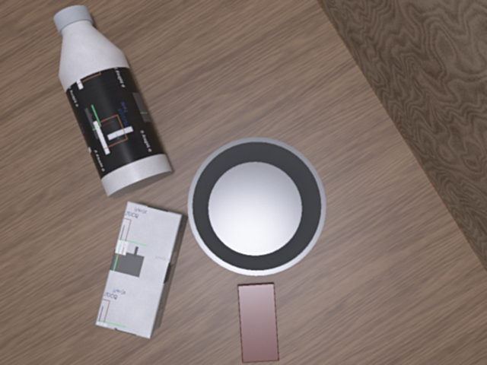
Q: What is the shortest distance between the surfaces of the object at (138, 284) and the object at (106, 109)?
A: 0.5 in
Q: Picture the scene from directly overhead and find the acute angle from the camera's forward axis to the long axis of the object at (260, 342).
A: 3°
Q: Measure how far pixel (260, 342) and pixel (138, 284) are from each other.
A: 4.7 in
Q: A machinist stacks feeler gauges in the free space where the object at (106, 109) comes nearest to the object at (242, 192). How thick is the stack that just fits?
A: 1.1 in
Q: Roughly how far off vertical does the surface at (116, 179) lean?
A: 63°
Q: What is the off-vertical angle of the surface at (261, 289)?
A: 89°
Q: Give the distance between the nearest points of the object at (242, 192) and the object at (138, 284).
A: 0.3 in
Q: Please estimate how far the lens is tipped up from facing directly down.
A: 4°
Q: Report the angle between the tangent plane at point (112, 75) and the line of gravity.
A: 57°
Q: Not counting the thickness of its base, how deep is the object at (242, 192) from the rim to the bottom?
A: 2.7 in
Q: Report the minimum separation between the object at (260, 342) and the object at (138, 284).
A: 2.2 in
